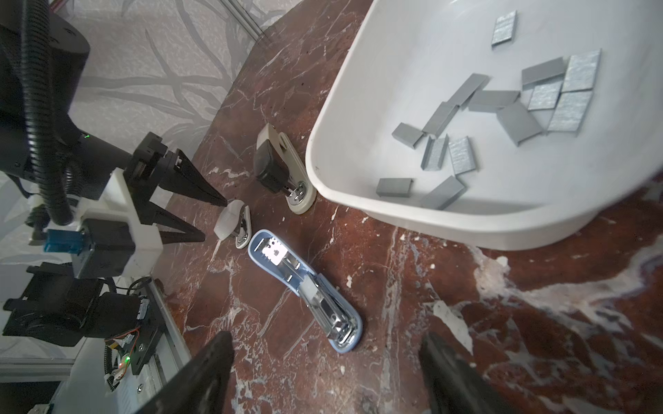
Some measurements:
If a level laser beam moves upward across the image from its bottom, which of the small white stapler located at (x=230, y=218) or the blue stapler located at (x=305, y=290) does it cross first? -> the blue stapler
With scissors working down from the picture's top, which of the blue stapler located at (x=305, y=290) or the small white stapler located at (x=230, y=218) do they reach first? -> the small white stapler
